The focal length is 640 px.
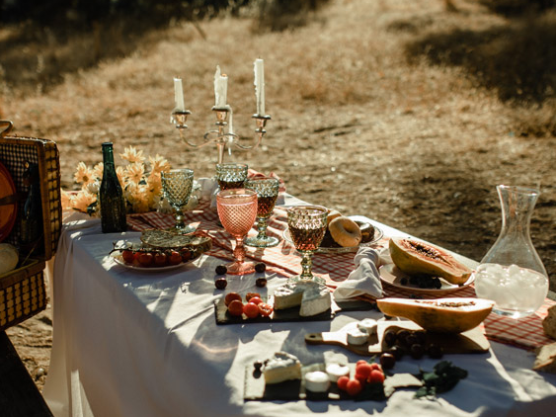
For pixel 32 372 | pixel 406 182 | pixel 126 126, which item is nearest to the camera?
pixel 32 372

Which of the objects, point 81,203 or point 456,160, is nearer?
point 81,203

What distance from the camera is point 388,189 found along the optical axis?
6.03 m

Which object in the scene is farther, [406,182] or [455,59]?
[455,59]

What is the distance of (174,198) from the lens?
2.51 metres

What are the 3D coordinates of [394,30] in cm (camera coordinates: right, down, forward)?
(234, -360, 1299)

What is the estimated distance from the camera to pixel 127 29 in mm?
15880

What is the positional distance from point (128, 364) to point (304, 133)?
6.16 metres

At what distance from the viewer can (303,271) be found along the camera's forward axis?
2010 millimetres

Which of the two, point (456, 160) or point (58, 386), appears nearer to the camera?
point (58, 386)

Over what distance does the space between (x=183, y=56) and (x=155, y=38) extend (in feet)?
8.51

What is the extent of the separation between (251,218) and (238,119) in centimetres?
670

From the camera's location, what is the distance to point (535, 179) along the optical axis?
6.09 m

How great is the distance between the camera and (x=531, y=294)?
1.74 meters

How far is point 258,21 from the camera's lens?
14796 millimetres

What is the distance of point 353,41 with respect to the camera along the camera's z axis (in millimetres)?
11966

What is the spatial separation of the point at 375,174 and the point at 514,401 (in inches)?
204

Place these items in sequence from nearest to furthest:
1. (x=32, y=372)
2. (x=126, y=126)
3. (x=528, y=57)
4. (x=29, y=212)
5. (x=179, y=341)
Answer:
(x=179, y=341) → (x=29, y=212) → (x=32, y=372) → (x=126, y=126) → (x=528, y=57)

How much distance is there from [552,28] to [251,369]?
12.2 metres

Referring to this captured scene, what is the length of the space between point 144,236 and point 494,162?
16.7ft

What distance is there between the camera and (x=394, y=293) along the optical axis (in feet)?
6.40

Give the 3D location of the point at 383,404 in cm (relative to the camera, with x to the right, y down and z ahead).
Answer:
(22, 41, 135)

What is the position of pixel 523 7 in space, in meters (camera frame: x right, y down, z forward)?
(5.47, -4.48, 14.48)
